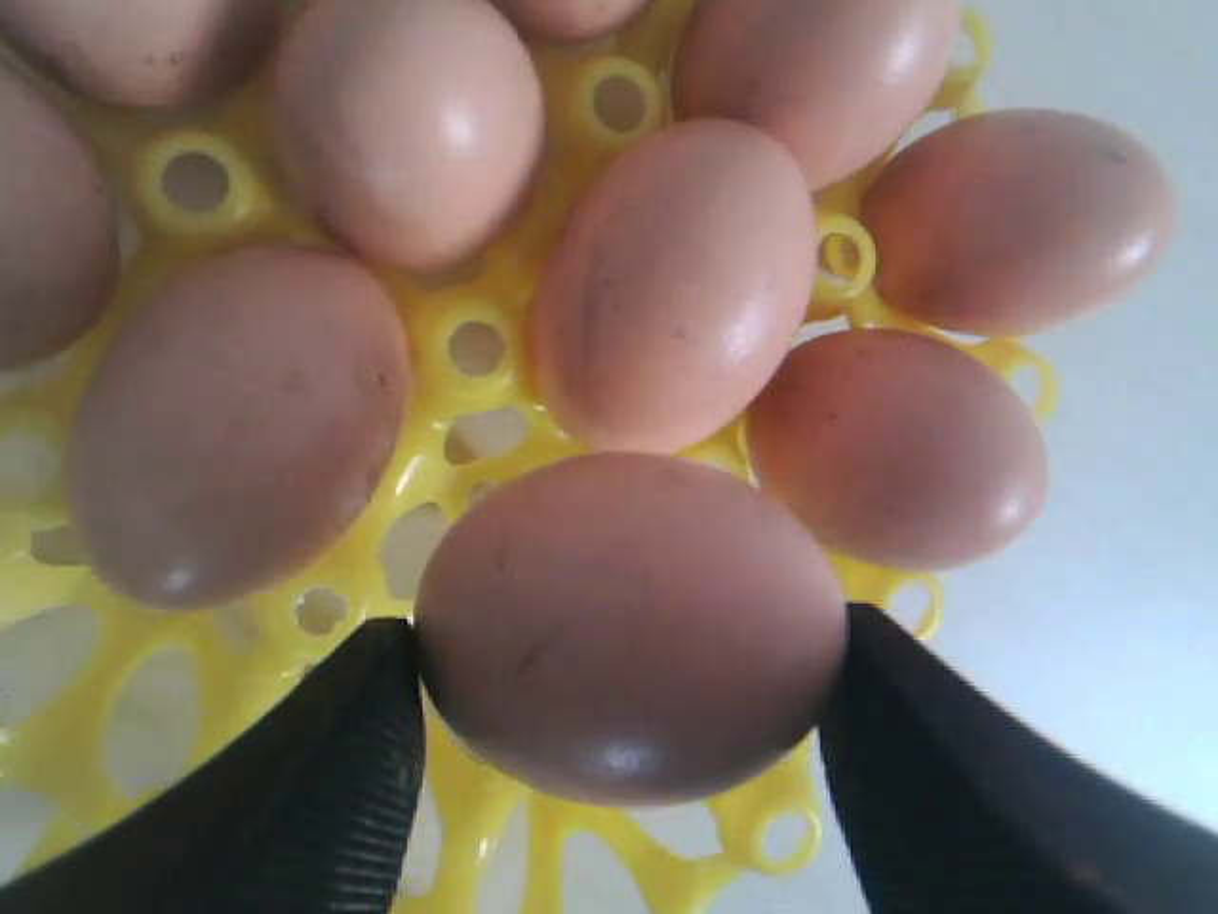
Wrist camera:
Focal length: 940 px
- Tell me how wide the brown egg at (x=632, y=619) is. No need to be exact.
- Around 0.05 metres
- distance from camera to the brown egg at (x=632, y=619)? No need to be exact.
- Around 0.10 metres
